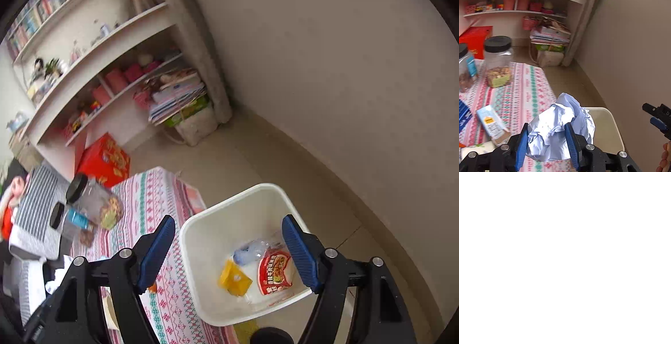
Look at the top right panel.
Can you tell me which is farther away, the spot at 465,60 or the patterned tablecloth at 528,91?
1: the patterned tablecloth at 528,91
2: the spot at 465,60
1
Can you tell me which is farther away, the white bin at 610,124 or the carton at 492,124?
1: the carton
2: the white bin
2
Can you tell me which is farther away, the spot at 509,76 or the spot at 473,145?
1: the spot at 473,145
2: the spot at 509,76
2
